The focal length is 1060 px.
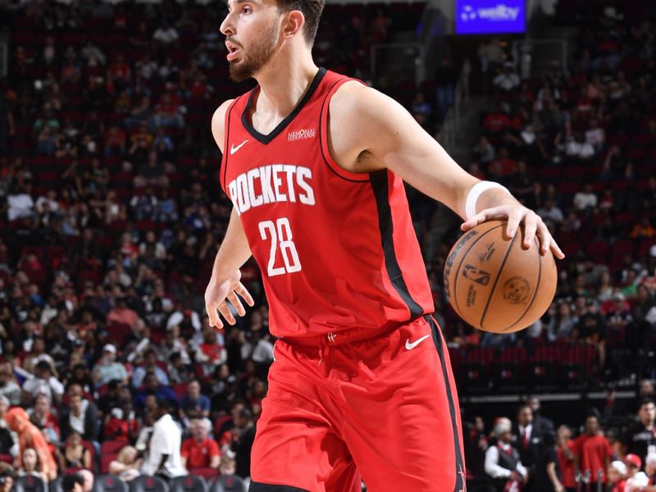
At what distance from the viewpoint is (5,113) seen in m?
19.0

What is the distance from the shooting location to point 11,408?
11.4 meters

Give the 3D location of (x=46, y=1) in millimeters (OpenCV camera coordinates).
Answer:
(-5637, -4898, 21188)

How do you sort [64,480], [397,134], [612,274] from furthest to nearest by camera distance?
[612,274], [64,480], [397,134]

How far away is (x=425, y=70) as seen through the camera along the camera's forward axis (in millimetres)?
21078

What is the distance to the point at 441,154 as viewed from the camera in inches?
120

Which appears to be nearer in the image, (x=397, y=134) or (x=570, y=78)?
(x=397, y=134)

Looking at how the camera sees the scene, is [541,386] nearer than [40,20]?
Yes

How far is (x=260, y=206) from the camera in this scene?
11.1 feet

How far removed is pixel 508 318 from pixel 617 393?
10.9 meters

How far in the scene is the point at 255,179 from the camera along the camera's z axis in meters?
3.40

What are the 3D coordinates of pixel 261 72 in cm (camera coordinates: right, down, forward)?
(-22, -57, 346)

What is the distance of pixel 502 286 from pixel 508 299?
5 cm

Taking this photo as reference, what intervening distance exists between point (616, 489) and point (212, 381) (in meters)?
5.21

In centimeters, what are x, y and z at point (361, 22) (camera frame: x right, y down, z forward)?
(68, -456, 2161)

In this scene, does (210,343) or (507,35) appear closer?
(210,343)

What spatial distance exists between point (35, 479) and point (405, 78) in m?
13.4

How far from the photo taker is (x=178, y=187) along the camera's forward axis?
17.7 metres

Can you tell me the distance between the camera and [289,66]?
346 cm

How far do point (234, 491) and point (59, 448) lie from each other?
8.34 feet

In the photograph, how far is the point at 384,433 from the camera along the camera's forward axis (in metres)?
3.23

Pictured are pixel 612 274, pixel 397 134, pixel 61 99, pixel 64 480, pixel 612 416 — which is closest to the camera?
pixel 397 134

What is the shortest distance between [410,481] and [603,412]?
10240 millimetres
